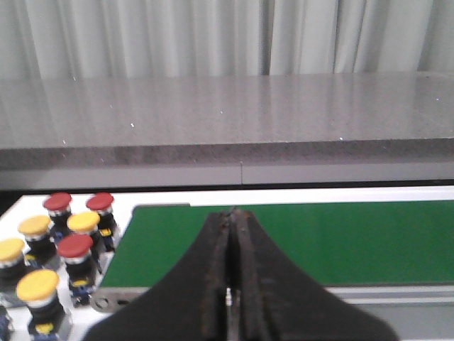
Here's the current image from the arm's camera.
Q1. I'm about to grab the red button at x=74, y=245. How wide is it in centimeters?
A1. 3.7 cm

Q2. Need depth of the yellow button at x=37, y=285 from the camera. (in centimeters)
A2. 34.2 cm

